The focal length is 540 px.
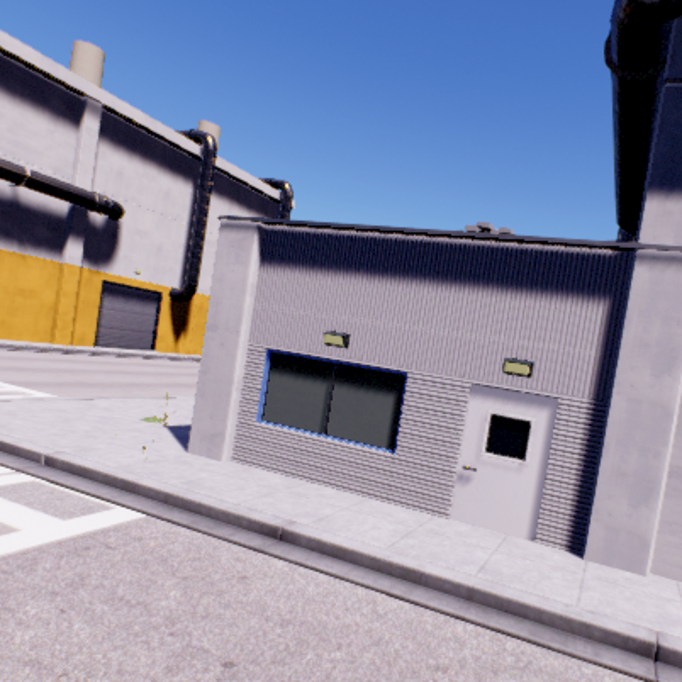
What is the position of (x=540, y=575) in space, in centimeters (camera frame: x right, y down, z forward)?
(276, 325, 700)

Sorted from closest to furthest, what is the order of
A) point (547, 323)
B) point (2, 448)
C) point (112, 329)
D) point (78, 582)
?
point (78, 582) < point (547, 323) < point (2, 448) < point (112, 329)

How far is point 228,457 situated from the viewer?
11371 mm

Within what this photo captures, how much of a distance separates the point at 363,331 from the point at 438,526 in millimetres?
3781

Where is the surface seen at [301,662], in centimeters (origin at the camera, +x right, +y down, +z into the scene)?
(-36, 302, 499)

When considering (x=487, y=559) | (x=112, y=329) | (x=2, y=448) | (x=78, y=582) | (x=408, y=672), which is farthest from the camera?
(x=112, y=329)

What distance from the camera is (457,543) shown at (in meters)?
7.94

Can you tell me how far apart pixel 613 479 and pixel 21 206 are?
35254 mm

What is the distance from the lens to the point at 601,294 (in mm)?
8261

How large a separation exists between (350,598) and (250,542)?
1.88 metres

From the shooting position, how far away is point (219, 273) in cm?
1169

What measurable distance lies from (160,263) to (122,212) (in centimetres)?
533

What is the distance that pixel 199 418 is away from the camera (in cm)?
1166

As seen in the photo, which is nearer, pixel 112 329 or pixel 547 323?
pixel 547 323

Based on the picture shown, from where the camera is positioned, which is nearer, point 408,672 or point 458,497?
point 408,672

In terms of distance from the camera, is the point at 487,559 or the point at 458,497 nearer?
the point at 487,559

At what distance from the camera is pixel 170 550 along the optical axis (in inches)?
286

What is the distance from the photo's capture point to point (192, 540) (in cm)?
769

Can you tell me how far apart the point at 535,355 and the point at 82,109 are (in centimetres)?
3584

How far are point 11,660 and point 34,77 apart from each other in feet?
119

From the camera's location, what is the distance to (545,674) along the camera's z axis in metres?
5.09

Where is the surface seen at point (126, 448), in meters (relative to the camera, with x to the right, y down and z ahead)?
(-4.21, 2.20, 11.42)

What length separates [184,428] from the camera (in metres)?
14.4
